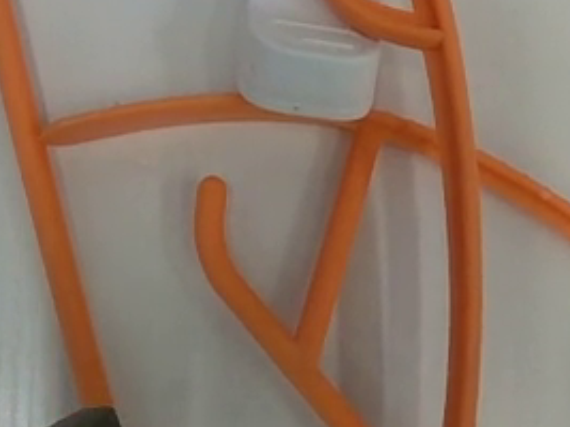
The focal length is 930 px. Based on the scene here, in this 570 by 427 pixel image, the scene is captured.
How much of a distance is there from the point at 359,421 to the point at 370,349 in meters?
0.02

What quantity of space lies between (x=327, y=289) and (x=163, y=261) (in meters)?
0.04

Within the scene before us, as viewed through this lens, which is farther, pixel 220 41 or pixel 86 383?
pixel 220 41

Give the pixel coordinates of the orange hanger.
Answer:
(462, 289)

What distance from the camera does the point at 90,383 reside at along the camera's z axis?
7.94 inches

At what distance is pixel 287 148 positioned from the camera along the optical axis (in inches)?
8.60

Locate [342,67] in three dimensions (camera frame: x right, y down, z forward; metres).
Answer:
(0.013, -0.030, 0.198)

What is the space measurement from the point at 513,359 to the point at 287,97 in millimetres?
81

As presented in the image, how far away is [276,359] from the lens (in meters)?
0.20

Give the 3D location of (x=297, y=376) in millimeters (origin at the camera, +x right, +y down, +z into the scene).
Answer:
(3, 36, 204)

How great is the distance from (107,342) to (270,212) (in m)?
0.05

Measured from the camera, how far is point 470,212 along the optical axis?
18.8 centimetres

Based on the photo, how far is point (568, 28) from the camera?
230mm

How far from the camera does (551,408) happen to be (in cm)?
21.3

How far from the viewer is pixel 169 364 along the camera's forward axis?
208 millimetres

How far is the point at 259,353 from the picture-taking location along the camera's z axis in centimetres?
21.0
